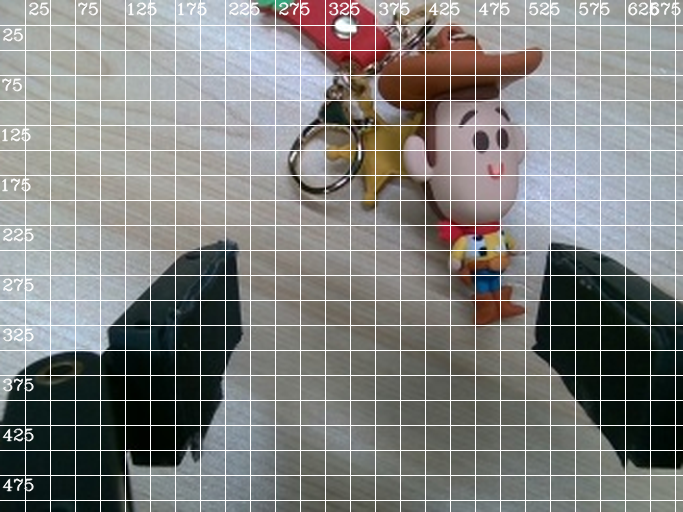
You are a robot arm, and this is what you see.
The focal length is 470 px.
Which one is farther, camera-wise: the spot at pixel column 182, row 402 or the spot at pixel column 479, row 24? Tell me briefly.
the spot at pixel column 479, row 24
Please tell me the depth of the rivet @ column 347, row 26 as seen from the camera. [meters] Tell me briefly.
The camera is 0.13 m from the rivet @ column 347, row 26.
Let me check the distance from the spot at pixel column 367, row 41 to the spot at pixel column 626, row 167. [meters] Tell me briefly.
0.08 m or so.
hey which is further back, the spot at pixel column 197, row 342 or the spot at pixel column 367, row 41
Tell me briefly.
That's the spot at pixel column 367, row 41.
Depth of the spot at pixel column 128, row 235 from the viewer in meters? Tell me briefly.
0.13 m.
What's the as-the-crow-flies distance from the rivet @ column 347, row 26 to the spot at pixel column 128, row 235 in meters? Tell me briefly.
My estimate is 0.09 m.
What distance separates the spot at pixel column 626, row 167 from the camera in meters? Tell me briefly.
Its depth is about 0.13 m.
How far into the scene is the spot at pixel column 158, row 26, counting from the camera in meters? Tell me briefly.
The camera is 0.14 m from the spot at pixel column 158, row 26.
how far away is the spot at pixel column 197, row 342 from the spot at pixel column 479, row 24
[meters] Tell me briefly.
It comes to 0.12 m.
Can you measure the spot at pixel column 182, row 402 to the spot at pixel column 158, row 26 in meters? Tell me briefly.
They're about 0.12 m apart.
